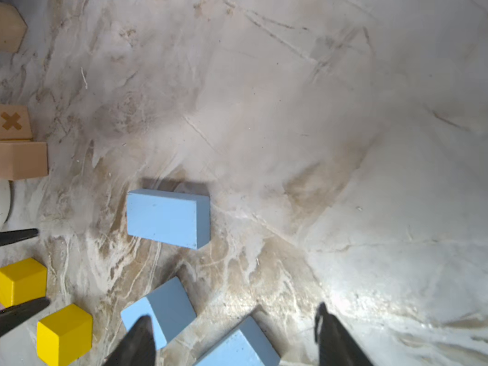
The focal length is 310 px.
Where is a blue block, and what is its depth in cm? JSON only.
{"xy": [168, 217], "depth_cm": 19.7}
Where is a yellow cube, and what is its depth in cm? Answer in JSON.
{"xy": [64, 332], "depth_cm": 24.4}
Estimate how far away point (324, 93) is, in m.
0.161
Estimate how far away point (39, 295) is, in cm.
29.1
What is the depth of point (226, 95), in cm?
18.9
